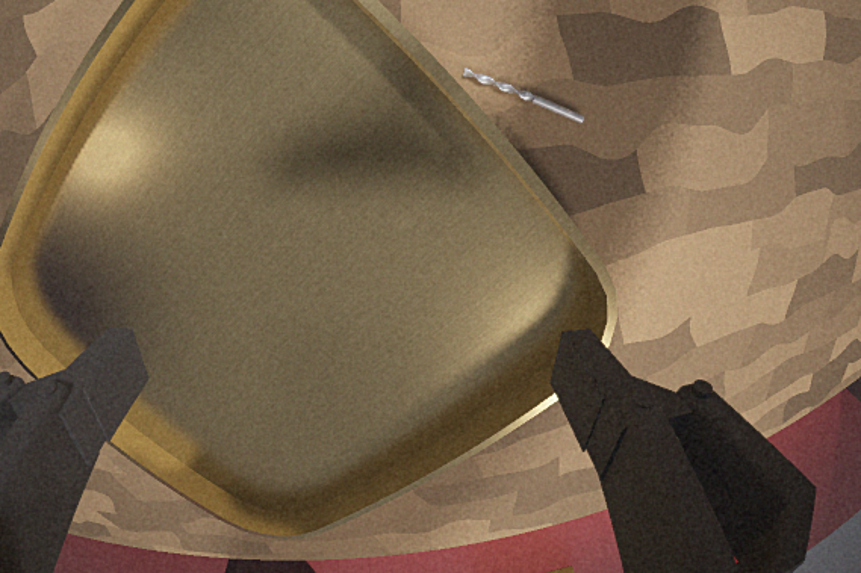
Need the left-right offset of the drill bit wrt the fingertips. Answer in a sentence. Answer: Measured left/right from the fingertips, the drill bit sits 7.0 cm to the right.
What's the distance to the drill bit from the camera position? Answer in a sentence. Answer: Along the camera's viewing axis, the drill bit is 16.8 cm out.
Is the TCP nearer the tray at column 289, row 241 or the spot at column 218, row 457? Answer in a sentence. Answer: When the tray and the spot at column 218, row 457 are compared by distance to the fingertips, the closer is the tray.
For alignment with the spot at column 83, row 248, what lateral step should the arm take? Answer in a sentence. Answer: The side-to-side move that centers the gripper on the spot at column 83, row 248 is 14.8 cm to the left.
How much does the wrist need to advance for the fingertips to be even with the spot at column 83, row 248? Answer in a sentence. Answer: Ignoring sideways offset, the spot at column 83, row 248 is ahead of the fingertips along the gripper's axis by 9.9 cm.
What up/down adjustment of the end effector, in its own frame, centers it on the drill bit? Answer in a sentence. Answer: Viewed through the wrist-mounted camera, the drill bit is displaced vertically from the gripper's boresight by 5.6 cm up.
